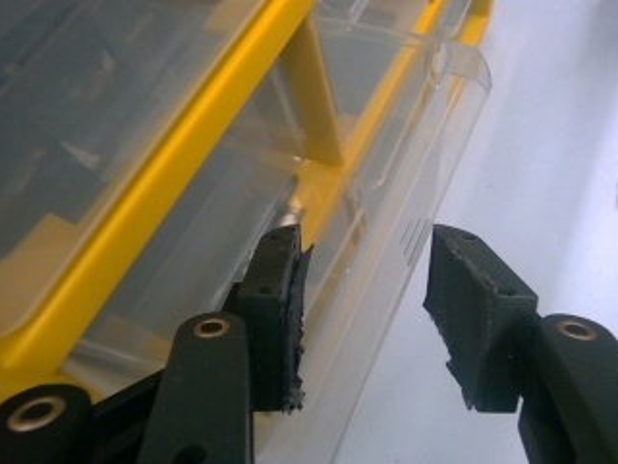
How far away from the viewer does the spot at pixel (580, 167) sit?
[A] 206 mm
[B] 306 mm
B
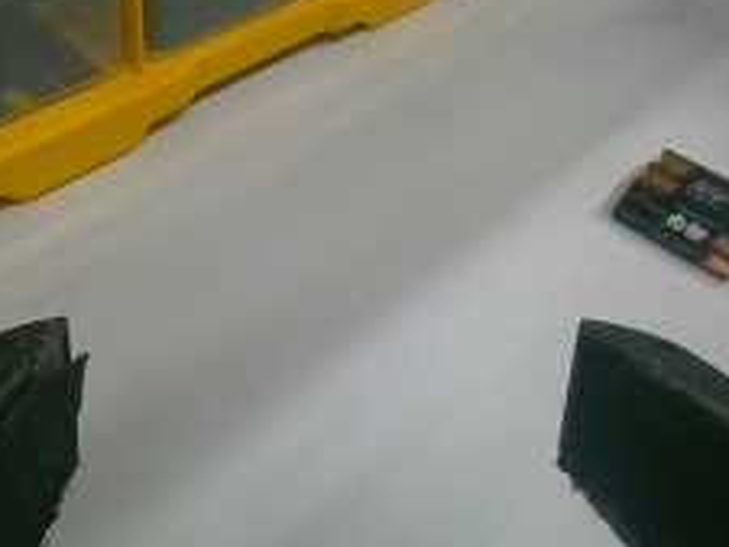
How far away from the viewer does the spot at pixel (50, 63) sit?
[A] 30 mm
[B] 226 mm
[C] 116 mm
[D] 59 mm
B
